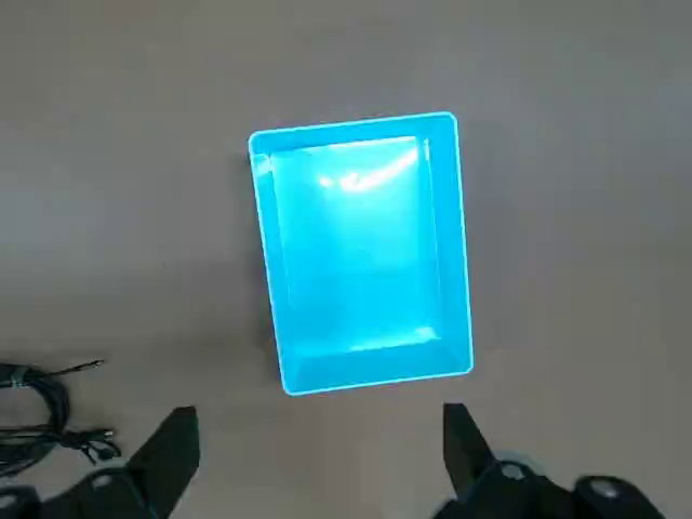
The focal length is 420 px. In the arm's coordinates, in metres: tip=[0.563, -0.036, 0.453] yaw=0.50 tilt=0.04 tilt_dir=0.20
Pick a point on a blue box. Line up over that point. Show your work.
Blue box: pixel (361, 211)
Spot straight below the gripper: (331, 260)
Offset right in the image: about 0.043 m
Offset up in the image: about 0.069 m
Image right, in the arm's axes = (cos(yaw), sin(yaw)) = (cos(0.50), sin(0.50)) = (0.878, 0.479)
Image up, in the arm's axes = (-sin(yaw), cos(yaw)) = (-0.479, 0.878)
Move = offset right * image right + offset up * image up = 0.043 * (0.878, 0.479) + 0.069 * (-0.479, 0.878) = (0.005, 0.081) m
Target = tip + move = (0.563, -0.036) + (0.005, 0.081) = (0.568, 0.045) m
Length of the move = sqrt(0.005^2 + 0.081^2) = 0.081 m
Lined up before moving (within 0.02 m)? 0.081 >= 0.02, so no
